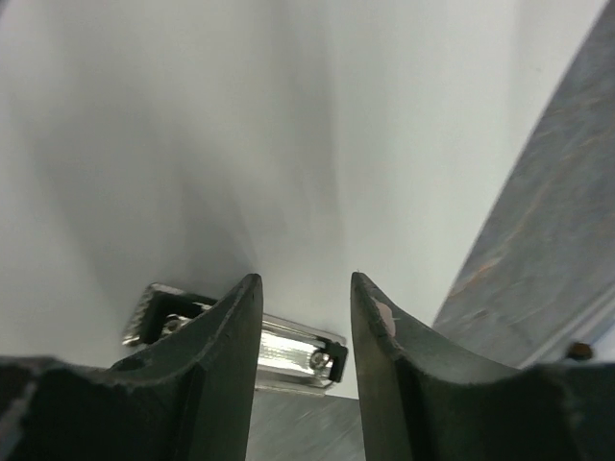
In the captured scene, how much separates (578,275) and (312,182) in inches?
11.91

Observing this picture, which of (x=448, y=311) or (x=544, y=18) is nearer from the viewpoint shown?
(x=544, y=18)

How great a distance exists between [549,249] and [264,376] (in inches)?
9.17

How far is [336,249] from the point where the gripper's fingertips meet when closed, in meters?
0.03

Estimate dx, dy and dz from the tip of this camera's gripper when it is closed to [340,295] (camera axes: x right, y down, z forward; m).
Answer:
(0.016, 0.009, 0.031)

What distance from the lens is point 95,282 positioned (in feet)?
0.39

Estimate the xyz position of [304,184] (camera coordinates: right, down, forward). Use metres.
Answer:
(-0.001, -0.016, 0.150)

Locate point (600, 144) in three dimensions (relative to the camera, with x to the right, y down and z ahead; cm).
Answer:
(20.5, -6.0, 28.8)

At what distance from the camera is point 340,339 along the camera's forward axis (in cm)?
18.7

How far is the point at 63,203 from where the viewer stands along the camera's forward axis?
107 mm

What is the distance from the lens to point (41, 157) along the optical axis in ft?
0.33

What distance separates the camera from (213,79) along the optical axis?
11.9 centimetres

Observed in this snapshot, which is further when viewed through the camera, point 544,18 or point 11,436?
point 544,18

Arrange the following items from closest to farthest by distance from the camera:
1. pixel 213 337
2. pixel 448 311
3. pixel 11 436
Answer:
pixel 11 436 → pixel 213 337 → pixel 448 311

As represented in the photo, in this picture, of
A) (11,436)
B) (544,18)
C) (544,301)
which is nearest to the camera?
(11,436)

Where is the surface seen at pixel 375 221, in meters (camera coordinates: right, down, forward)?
(0.029, -0.004, 0.179)

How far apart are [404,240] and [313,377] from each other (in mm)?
74

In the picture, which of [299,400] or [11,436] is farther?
[299,400]

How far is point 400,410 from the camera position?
0.218 feet

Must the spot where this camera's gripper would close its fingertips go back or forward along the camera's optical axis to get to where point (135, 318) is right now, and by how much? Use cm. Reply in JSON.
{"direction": "back", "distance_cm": 2.0}

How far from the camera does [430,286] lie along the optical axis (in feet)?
0.72

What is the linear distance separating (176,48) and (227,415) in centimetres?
9.3

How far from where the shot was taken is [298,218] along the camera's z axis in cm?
15.4

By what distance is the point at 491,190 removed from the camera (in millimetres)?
225

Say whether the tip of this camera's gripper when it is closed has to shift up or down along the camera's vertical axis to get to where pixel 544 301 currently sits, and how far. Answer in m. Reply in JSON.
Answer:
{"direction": "down", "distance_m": 0.036}

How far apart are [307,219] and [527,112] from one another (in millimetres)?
146

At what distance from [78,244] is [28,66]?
0.148 ft
